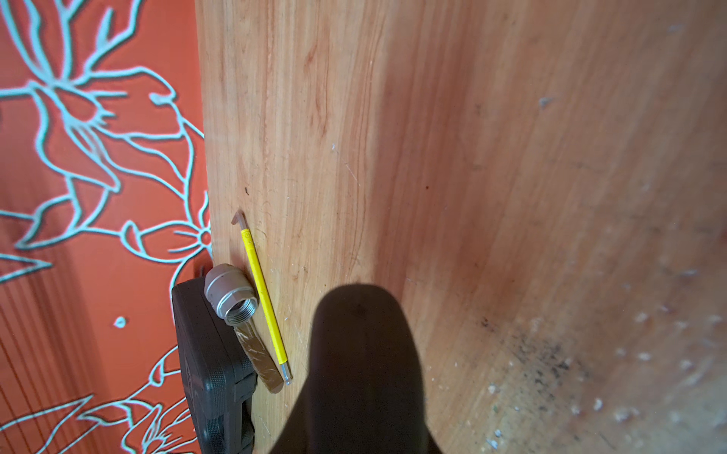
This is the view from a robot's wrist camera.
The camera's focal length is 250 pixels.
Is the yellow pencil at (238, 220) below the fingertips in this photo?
no
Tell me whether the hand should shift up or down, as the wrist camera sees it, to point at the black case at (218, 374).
down
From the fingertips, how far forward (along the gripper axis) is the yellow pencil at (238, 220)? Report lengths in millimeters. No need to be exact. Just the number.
213
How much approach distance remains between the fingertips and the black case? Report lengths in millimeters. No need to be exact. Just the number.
132
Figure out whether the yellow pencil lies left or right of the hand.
left
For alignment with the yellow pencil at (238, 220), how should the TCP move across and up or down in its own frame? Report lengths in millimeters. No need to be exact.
144 left, 48 down
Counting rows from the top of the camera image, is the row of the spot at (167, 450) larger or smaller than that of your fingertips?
larger
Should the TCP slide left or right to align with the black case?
left
